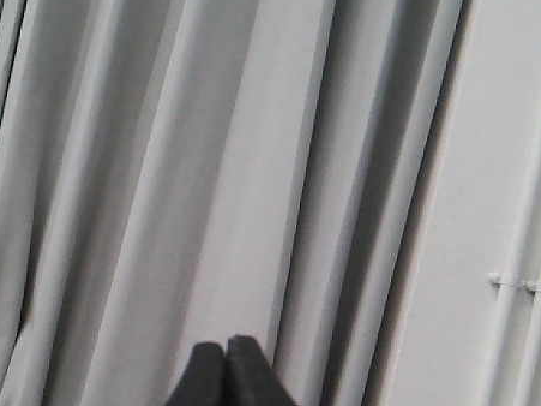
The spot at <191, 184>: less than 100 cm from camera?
Yes.

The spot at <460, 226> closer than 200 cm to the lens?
Yes.

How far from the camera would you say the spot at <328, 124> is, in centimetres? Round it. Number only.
83

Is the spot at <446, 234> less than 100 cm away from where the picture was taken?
Yes.

